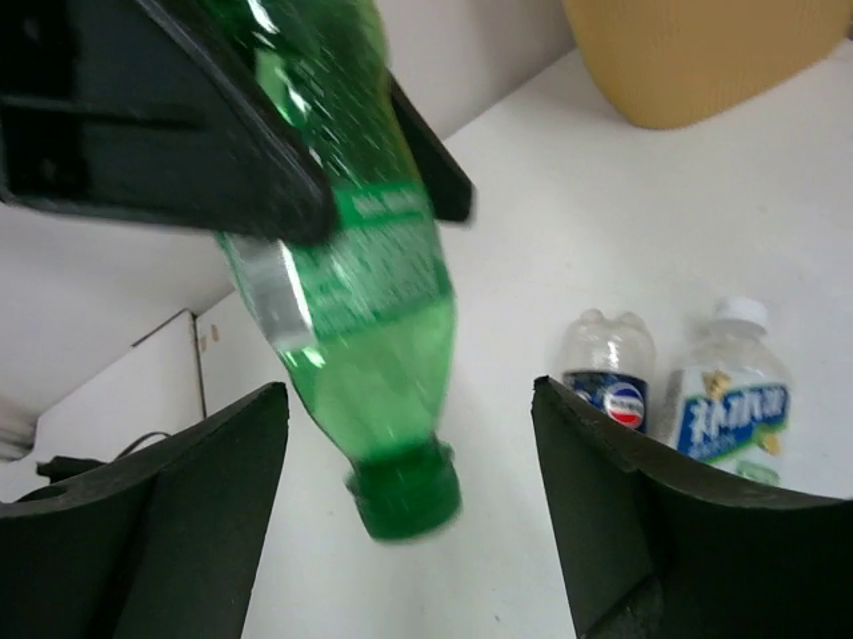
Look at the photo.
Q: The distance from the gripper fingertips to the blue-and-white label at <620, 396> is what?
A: 221 mm
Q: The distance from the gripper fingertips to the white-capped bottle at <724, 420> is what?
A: 216 mm
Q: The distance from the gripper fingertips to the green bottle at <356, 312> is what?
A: 36 mm
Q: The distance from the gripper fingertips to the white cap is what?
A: 269 mm
